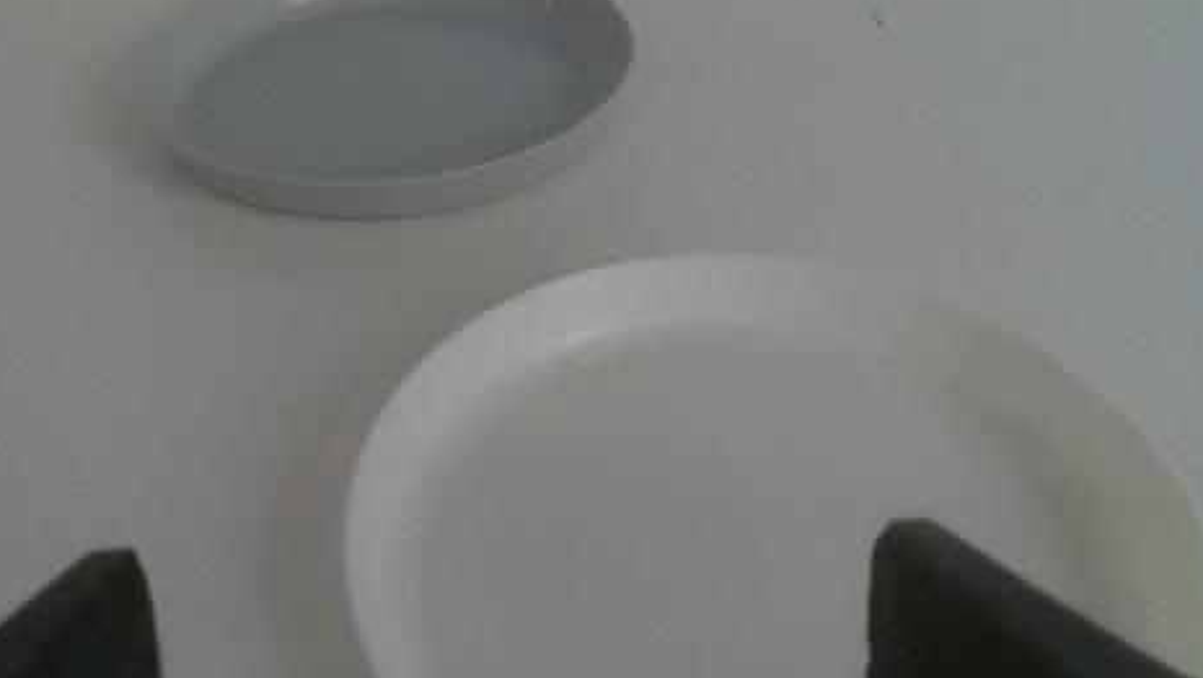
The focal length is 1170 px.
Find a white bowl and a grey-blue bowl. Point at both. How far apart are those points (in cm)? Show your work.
White bowl: pixel (769, 513), depth ≈ 29.5 cm
Grey-blue bowl: pixel (394, 73), depth ≈ 48.7 cm
Gap in the image plane ≈ 18.6 cm
Depth gap = 48.7 - 29.5 = 19.2 cm
Straight-line distance = sqrt(gap in the image plane^2 + depth gap^2) = sqrt(18.6^2 + 19.2^2) = 26.7 cm
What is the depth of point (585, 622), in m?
0.272
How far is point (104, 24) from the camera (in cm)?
54.4
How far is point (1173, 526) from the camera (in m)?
0.269
